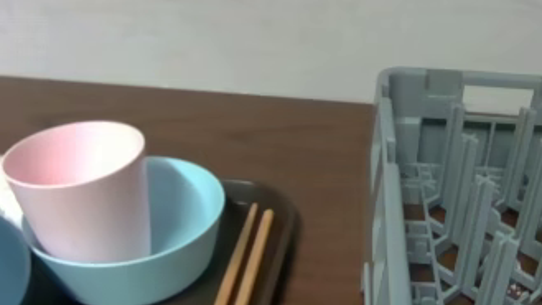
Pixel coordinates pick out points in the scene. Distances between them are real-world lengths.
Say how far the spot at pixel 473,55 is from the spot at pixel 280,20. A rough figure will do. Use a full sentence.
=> Going straight from the spot at pixel 473,55 to the spot at pixel 280,20 covers 8 inches.
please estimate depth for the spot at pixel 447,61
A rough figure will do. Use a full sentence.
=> From the look of it, the spot at pixel 447,61 is 23 inches from the camera.
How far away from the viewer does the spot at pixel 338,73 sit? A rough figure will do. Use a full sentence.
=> In this image, the depth of the spot at pixel 338,73 is roughly 24 inches.
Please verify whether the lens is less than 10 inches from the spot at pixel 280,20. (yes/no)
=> no
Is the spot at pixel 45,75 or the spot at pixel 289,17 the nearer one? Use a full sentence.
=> Comparing the spot at pixel 45,75 and the spot at pixel 289,17, the smaller distance from the camera belongs to the spot at pixel 289,17.
